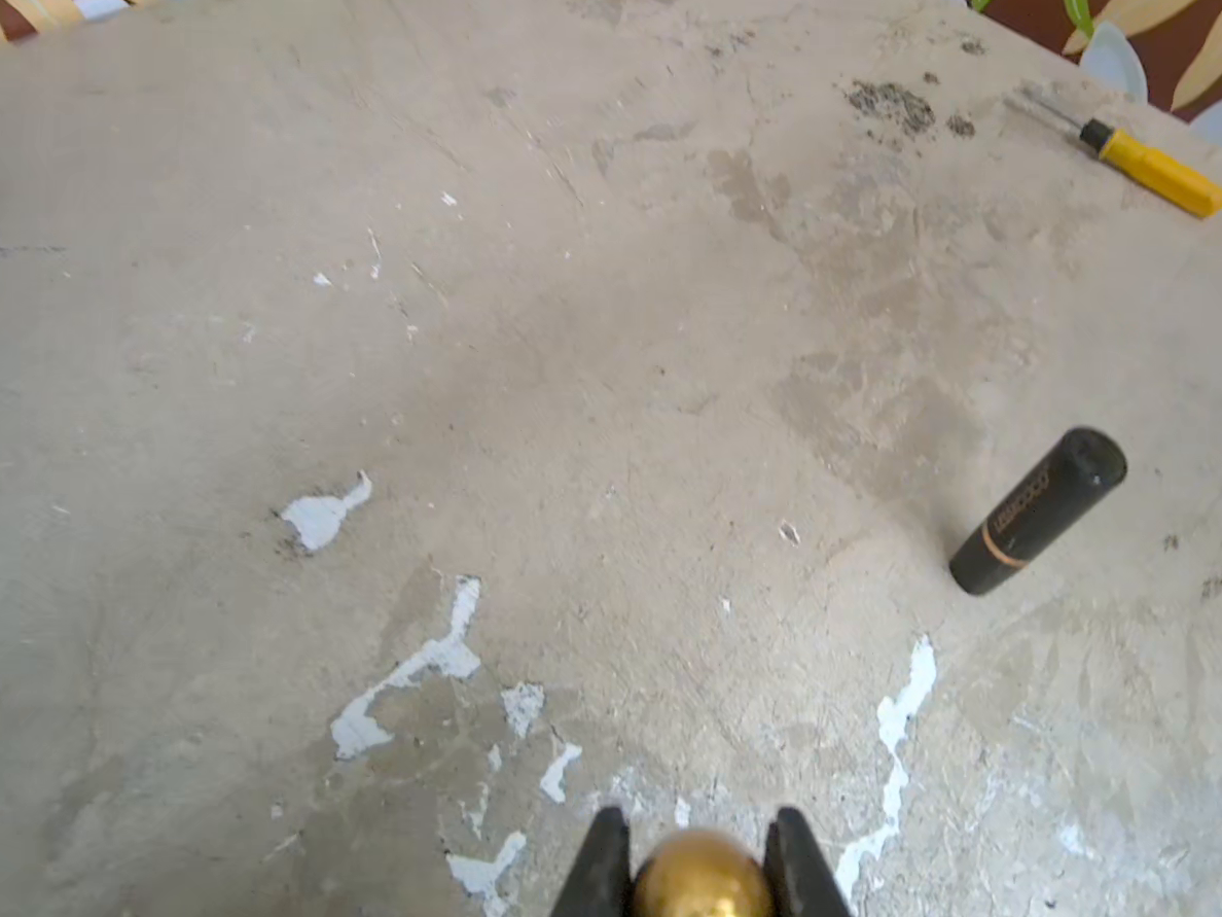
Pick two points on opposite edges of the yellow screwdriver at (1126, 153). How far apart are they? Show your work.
Physical span ≈ 14.1 cm
Endpoints: (1019, 92), (1220, 207)
Span in the image = √((1220 - 1019)² + (207 - 92)²) = 232 px
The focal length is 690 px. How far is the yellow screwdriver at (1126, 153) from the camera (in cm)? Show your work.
Depth = focal length · physical span / span in the image = 690 · 14.1 / 232 = 41.9 cm
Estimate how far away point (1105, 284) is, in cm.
37.2
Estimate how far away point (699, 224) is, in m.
0.353
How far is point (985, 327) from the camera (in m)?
0.342
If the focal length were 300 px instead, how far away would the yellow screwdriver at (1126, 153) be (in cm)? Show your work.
Depth = focal length · physical span / span in the image = 300 · 14.1 / 232 = 18.2 cm
